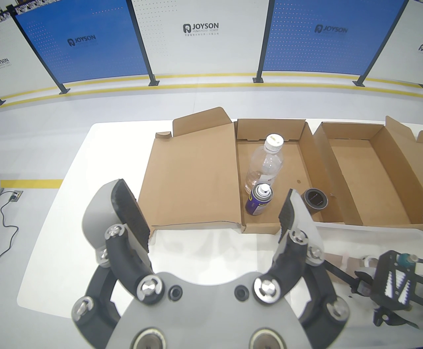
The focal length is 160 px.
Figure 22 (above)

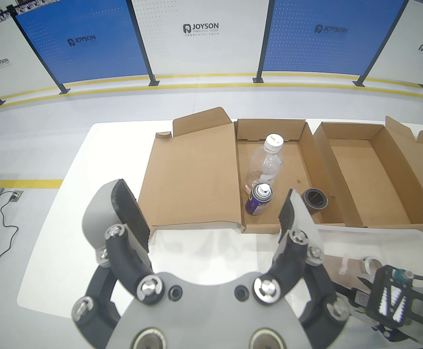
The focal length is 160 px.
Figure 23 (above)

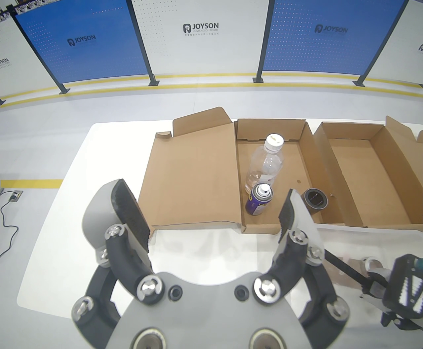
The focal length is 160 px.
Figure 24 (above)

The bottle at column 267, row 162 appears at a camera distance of 30cm.
